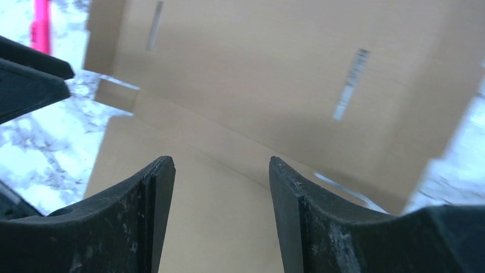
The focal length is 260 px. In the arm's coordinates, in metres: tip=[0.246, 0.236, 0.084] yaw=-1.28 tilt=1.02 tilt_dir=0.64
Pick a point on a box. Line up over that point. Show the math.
Box: at (244, 56)
Spot straight below the gripper: (267, 156)
Gap right in the picture ~ -0.017 m
Gap up in the picture ~ 0.083 m
Picture right, in the arm's axes = (cos(yaw), sin(yaw)) = (cos(-1.28), sin(-1.28)) = (0.287, -0.958)
Picture up, in the arm's axes = (-sin(yaw), cos(yaw)) = (0.958, 0.287)
Move = gap right * picture right + gap up * picture up = -0.017 * (0.287, -0.958) + 0.083 * (0.958, 0.287) = (0.075, 0.040) m
Goal = tip + move = (0.246, 0.236) + (0.075, 0.040) = (0.321, 0.276) m
Length of the move = sqrt(0.075**2 + 0.040**2) = 0.085 m
Lined up to begin with (within 0.02 m)? 0.085 >= 0.02, so no
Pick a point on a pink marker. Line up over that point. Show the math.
Pink marker: at (40, 26)
Spot straight below the gripper: (267, 156)
Gap right in the picture ~ -0.328 m
Gap up in the picture ~ 0.178 m
Picture right, in the arm's axes = (cos(yaw), sin(yaw)) = (cos(-1.28), sin(-1.28)) = (0.287, -0.958)
Picture up, in the arm's axes = (-sin(yaw), cos(yaw)) = (0.958, 0.287)
Move = gap right * picture right + gap up * picture up = -0.328 * (0.287, -0.958) + 0.178 * (0.958, 0.287) = (0.076, 0.365) m
Goal = tip + move = (0.246, 0.236) + (0.076, 0.365) = (0.322, 0.601) m
Length of the move = sqrt(0.076**2 + 0.365**2) = 0.373 m
Lined up to begin with (within 0.02 m)? 0.373 >= 0.02, so no
